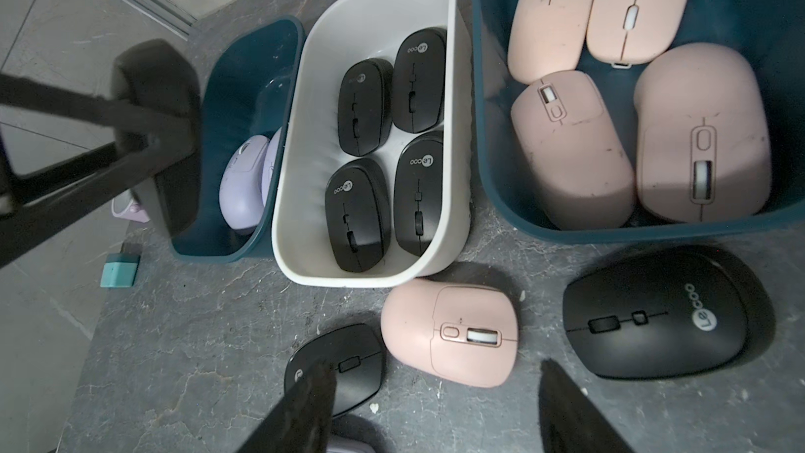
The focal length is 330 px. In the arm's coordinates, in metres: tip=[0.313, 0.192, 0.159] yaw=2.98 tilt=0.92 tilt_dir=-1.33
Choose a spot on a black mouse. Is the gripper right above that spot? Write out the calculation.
Black mouse: pixel (669, 324)
Going straight down, the gripper lands at: (543, 344)
Error right in the picture: about 0.070 m
Error up in the picture: about 0.012 m
Picture right, in the arm's axes = (cos(yaw), sin(yaw)) = (cos(2.98), sin(2.98)) = (-0.987, 0.161)
Picture up, in the arm's axes = (-sin(yaw), cos(yaw)) = (-0.161, -0.987)
Move = error right * picture right + error up * picture up = 0.070 * (-0.987, 0.161) + 0.012 * (-0.161, -0.987) = (-0.071, -0.001) m
Target = tip + move = (0.313, 0.192) + (-0.071, -0.001) = (0.242, 0.191) m
Length of the move = sqrt((-0.071)^2 + (-0.001)^2) = 0.071 m
Lined up (within 0.02 m)? 0.071 >= 0.02, so no
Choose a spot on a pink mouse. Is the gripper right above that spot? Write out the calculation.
Pink mouse: pixel (449, 332)
Going straight down, the gripper lands at: (543, 344)
Error right in the picture: about -0.052 m
Error up in the picture: about 0.007 m
Picture right, in the arm's axes = (cos(yaw), sin(yaw)) = (cos(2.98), sin(2.98)) = (-0.987, 0.161)
Picture up, in the arm's axes = (-sin(yaw), cos(yaw)) = (-0.161, -0.987)
Move = error right * picture right + error up * picture up = -0.052 * (-0.987, 0.161) + 0.007 * (-0.161, -0.987) = (0.050, -0.015) m
Target = tip + move = (0.313, 0.192) + (0.050, -0.015) = (0.363, 0.177) m
Length of the move = sqrt(0.050^2 + (-0.015)^2) = 0.052 m
Lined up (within 0.02 m)? 0.052 >= 0.02, so no
